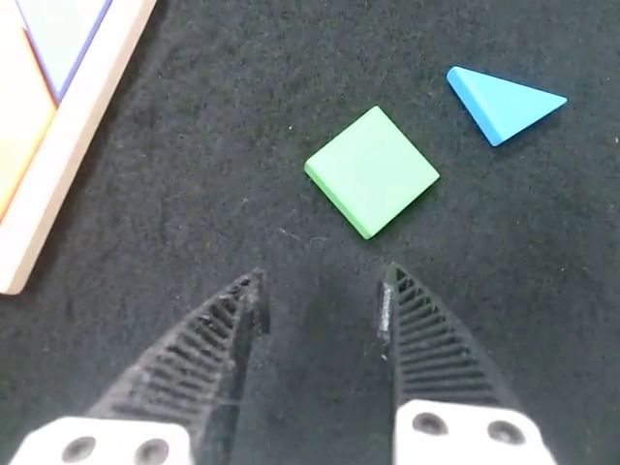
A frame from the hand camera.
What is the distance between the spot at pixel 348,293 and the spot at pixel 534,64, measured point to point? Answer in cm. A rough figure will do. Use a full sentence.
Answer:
The real-world distance between the spot at pixel 348,293 and the spot at pixel 534,64 is approximately 12 cm.
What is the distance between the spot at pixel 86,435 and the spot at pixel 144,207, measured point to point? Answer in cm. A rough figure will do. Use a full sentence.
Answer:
The real-world distance between the spot at pixel 86,435 and the spot at pixel 144,207 is approximately 9 cm.
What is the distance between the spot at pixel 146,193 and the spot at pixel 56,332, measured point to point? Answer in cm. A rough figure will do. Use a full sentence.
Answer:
The real-world distance between the spot at pixel 146,193 and the spot at pixel 56,332 is approximately 5 cm.
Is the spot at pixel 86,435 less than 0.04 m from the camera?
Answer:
no
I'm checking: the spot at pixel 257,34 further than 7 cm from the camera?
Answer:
yes
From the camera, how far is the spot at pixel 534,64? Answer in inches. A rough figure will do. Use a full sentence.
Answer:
In this image, the depth of the spot at pixel 534,64 is roughly 7 in.
